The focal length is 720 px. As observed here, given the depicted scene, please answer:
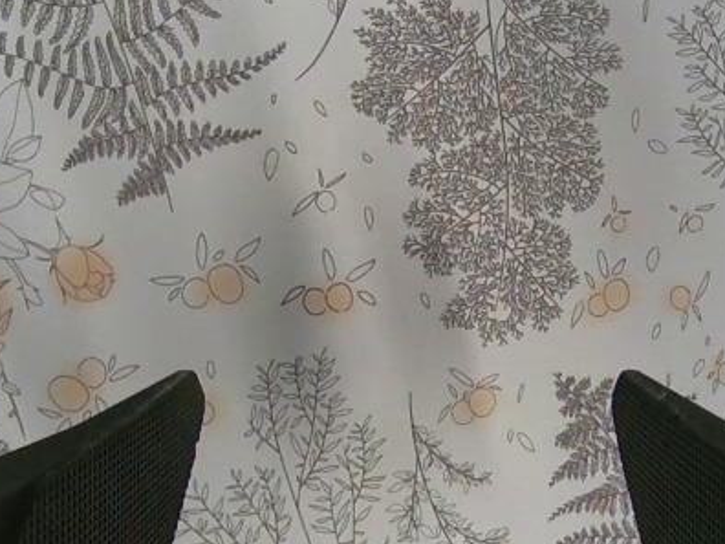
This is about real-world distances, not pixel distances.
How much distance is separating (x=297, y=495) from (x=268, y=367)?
0.149ft

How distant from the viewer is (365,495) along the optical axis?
245 millimetres

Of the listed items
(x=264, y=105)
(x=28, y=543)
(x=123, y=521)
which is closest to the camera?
(x=28, y=543)

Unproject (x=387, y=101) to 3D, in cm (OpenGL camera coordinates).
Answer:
(0.8, 5.5, -23.4)

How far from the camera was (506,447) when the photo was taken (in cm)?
24.7

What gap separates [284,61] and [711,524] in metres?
0.18

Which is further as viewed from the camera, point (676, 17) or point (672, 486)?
point (676, 17)

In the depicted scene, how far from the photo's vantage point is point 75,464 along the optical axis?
9.7cm

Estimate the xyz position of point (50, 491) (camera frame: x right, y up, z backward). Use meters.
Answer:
(-0.038, -0.027, -0.090)

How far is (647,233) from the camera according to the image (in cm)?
24.3

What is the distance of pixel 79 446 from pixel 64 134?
0.15 metres

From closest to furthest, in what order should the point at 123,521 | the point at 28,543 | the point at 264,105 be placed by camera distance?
the point at 28,543, the point at 123,521, the point at 264,105

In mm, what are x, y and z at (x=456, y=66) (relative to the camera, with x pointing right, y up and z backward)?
(31, 66, -234)

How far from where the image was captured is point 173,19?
227 millimetres

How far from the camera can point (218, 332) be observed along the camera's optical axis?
236 mm

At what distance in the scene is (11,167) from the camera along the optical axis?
0.746 ft

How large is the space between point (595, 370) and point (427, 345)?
61 millimetres

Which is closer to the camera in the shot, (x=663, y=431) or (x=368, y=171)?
(x=663, y=431)

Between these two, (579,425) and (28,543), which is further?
(579,425)

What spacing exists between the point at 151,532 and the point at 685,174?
0.21 metres

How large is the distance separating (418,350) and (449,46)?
10.0 centimetres

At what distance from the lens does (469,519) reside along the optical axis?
248 mm

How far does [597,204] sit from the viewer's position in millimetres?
241
